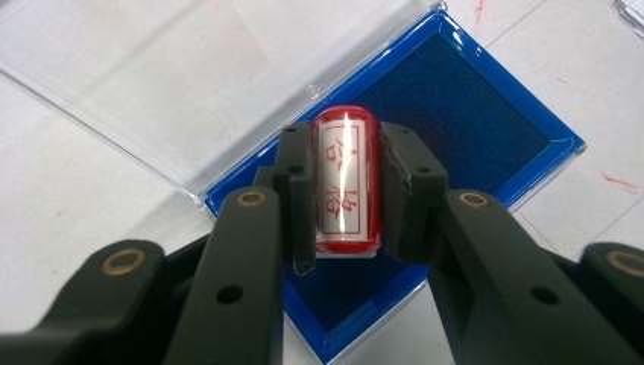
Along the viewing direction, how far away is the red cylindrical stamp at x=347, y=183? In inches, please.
Seen from the camera, the red cylindrical stamp at x=347, y=183 lies at a depth of 4.1 in.
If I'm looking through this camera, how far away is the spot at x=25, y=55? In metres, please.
In camera coordinates, the spot at x=25, y=55 has a depth of 0.178 m.
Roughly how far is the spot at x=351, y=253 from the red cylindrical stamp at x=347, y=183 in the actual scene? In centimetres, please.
The spot at x=351, y=253 and the red cylindrical stamp at x=347, y=183 sit about 2.2 cm from each other.
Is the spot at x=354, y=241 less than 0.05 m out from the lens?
no
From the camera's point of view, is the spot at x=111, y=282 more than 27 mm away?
yes
